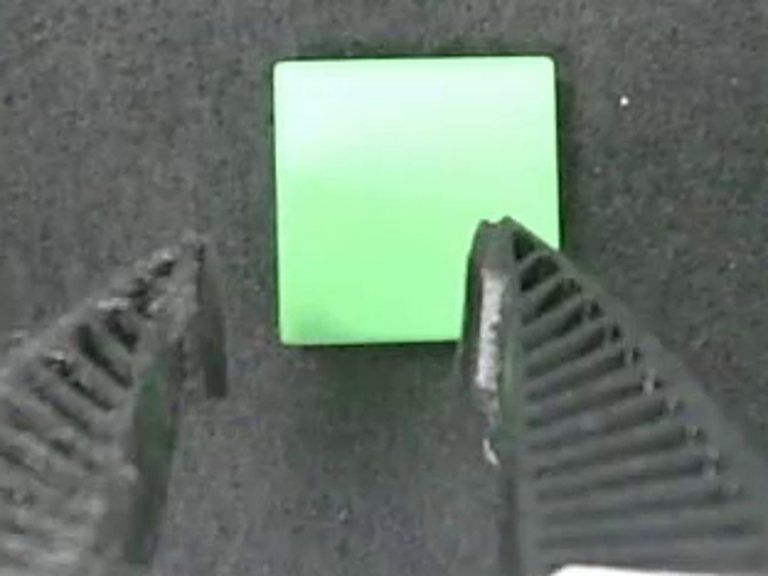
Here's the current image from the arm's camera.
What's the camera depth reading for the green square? 14 cm
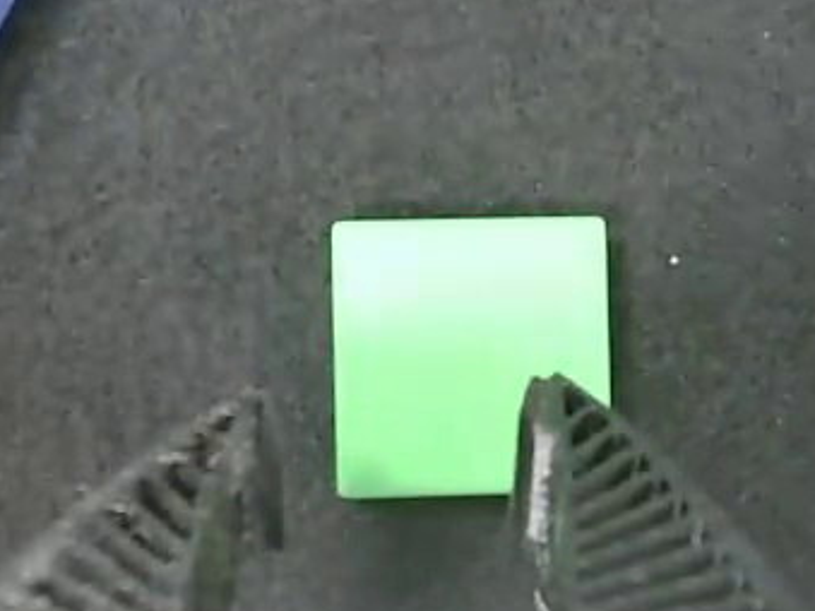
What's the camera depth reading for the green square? 14 cm
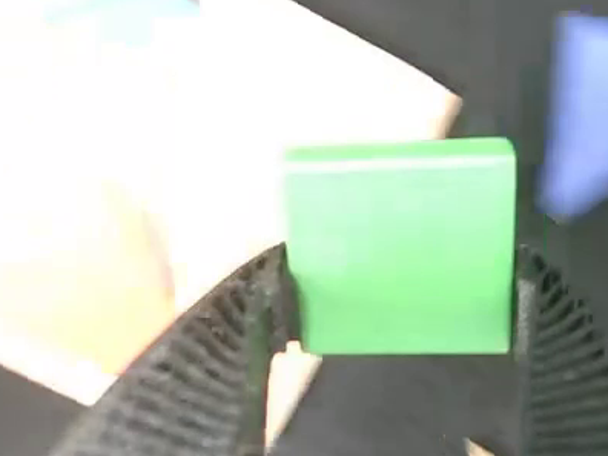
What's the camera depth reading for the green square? 12 cm
